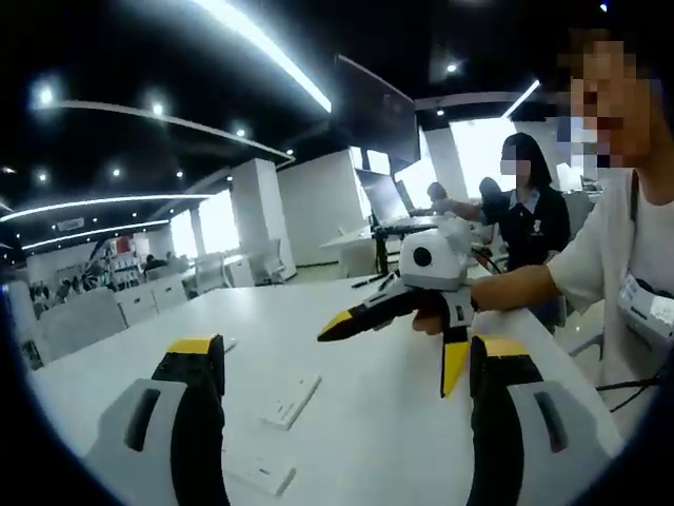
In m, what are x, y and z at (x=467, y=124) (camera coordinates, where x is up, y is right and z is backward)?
(2.723, 2.678, -3.841)

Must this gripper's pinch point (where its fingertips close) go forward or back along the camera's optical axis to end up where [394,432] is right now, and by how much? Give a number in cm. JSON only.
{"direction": "forward", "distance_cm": 3.5}

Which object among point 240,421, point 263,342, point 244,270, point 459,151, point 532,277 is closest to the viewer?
point 240,421

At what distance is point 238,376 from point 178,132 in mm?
3655

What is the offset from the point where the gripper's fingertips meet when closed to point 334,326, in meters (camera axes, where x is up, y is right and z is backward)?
(-0.034, -0.010, -0.108)

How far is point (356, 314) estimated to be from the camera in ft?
0.80

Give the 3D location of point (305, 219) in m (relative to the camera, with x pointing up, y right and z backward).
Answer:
(0.655, -0.907, -5.028)

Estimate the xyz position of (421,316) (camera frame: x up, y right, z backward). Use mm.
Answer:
(-86, 96, -261)

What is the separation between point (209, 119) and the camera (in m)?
2.40

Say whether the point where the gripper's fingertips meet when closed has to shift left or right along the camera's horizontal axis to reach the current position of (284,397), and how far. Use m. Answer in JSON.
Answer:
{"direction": "left", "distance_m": 0.076}

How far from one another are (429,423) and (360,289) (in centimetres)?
49.8

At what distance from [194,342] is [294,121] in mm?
3981

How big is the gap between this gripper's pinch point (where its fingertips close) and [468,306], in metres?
0.15

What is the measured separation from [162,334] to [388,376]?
626mm

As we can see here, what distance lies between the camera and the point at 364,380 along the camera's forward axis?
25.5 cm

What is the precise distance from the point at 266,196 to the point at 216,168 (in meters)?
1.37

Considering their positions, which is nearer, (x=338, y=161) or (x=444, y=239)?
(x=444, y=239)

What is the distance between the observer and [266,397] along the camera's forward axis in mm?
234

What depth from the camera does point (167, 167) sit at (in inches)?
118.58

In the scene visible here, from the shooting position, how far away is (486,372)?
6.8 cm

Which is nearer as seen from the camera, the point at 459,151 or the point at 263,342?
the point at 263,342

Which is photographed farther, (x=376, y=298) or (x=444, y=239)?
(x=376, y=298)

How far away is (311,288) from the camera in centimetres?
76.2

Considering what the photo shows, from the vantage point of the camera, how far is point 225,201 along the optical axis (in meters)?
4.76

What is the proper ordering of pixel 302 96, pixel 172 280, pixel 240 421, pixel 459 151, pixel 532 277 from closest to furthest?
pixel 240 421 → pixel 532 277 → pixel 172 280 → pixel 302 96 → pixel 459 151

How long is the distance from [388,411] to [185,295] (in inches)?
85.12

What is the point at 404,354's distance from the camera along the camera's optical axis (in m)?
0.29
